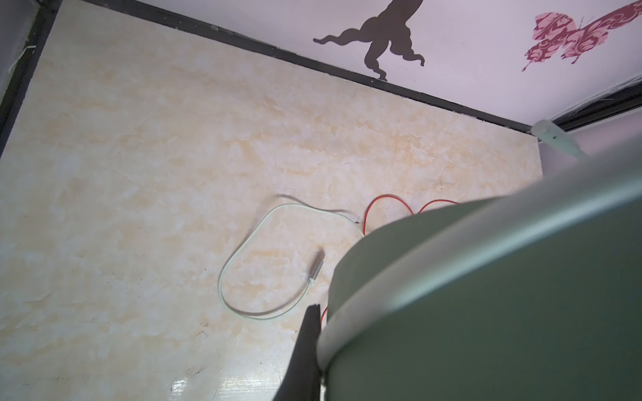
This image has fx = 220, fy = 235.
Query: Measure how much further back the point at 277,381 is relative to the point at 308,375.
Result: 0.294 meters.
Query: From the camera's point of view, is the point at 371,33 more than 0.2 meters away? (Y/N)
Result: Y.
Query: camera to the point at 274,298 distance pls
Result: 0.374 meters.
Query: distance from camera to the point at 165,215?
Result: 0.349 meters.
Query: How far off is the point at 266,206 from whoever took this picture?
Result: 0.397 meters.
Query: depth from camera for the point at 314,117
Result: 0.456 meters.
